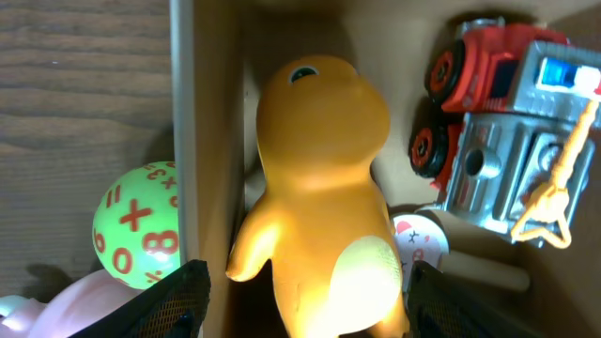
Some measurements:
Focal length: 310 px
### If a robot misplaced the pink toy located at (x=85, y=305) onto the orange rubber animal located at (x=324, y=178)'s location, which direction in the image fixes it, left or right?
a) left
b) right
a)

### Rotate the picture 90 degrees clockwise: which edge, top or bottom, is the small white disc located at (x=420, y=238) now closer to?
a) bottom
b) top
a)

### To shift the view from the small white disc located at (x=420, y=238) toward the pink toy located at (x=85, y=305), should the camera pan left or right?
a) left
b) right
a)

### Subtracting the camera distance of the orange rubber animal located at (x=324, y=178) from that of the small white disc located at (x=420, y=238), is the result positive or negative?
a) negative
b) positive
b)

